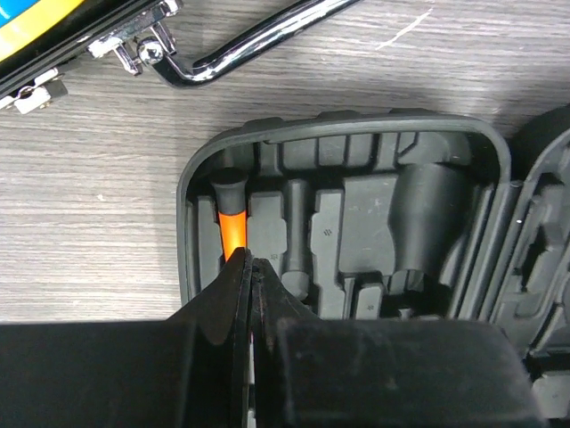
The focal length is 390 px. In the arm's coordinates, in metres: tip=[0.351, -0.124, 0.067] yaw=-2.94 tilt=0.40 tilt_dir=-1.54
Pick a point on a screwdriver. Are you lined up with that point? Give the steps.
Screwdriver: at (229, 178)
Going straight down, the gripper lands at: (247, 231)
Offset right in the image ≈ -0.007 m
Offset up in the image ≈ 0.024 m
Image right, in the arm's axes = (cos(yaw), sin(yaw)) = (cos(-2.94), sin(-2.94)) = (-0.980, -0.200)
Image up, in the arm's axes = (-sin(yaw), cos(yaw)) = (0.200, -0.980)
Move = offset right · image right + offset up · image up = -0.007 · (-0.980, -0.200) + 0.024 · (0.200, -0.980) = (0.012, -0.022) m
Target = tip + move = (0.351, -0.124) + (0.012, -0.022) = (0.363, -0.146) m
Length of the move = √(0.012² + (-0.022)²) = 0.025 m
Lined up (within 0.02 m)? 0.025 ≥ 0.02, so no
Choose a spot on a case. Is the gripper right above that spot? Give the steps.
Case: at (425, 220)
Going straight down, the gripper lands at: (247, 231)
Offset right in the image ≈ 0.090 m
Offset up in the image ≈ -0.007 m (measured parallel to the ground, though from here the point appears above the landing spot)
Image right, in the arm's axes = (cos(yaw), sin(yaw)) = (cos(-2.94), sin(-2.94)) = (-0.980, -0.200)
Image up, in the arm's axes = (-sin(yaw), cos(yaw)) = (0.200, -0.980)
Move = offset right · image right + offset up · image up = 0.090 · (-0.980, -0.200) + (-0.007) · (0.200, -0.980) = (-0.090, -0.011) m
Target = tip + move = (0.351, -0.124) + (-0.090, -0.011) = (0.261, -0.135) m
Length of the move = √((-0.090)² + (-0.011)²) = 0.091 m
Lined up (within 0.02 m)? 0.091 ≥ 0.02, so no
